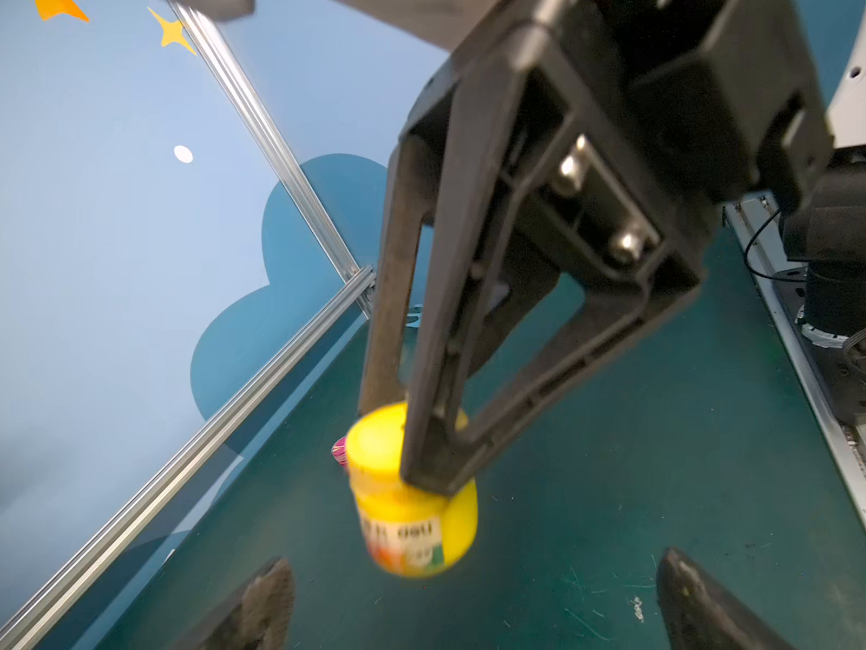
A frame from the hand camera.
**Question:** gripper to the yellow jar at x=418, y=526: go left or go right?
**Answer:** left

